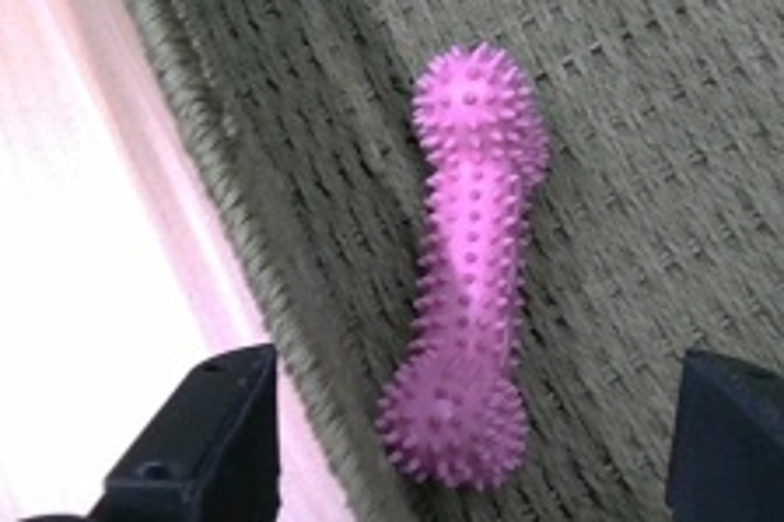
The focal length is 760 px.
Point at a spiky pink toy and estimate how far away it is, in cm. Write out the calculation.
Pixel: (463, 268)
Edges: (448, 486), (481, 42)
Size in the image = sqrt((481 - 448)**2 + (486 - 42)**2) = 445 px
True size ~ 11.9 cm
Distance = focal length * true size / size in the image = 760 * 11.9 / 445 = 20.3 cm
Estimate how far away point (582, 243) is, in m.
0.24
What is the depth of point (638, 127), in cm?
25.2
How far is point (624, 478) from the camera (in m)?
0.23
